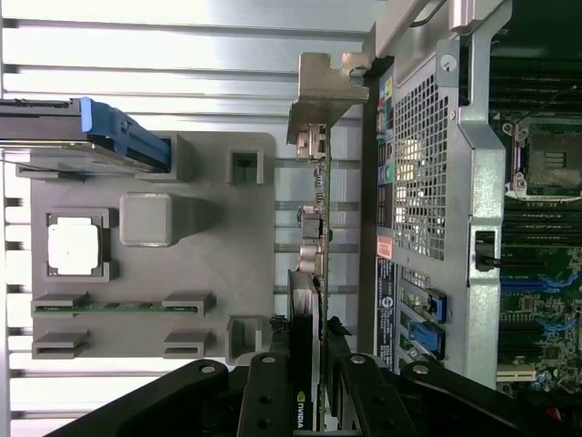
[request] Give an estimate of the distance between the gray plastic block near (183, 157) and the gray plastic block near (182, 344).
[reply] Just about 6.3 in.
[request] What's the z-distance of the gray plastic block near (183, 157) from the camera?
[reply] The camera is 11.9 in from the gray plastic block near (183, 157).
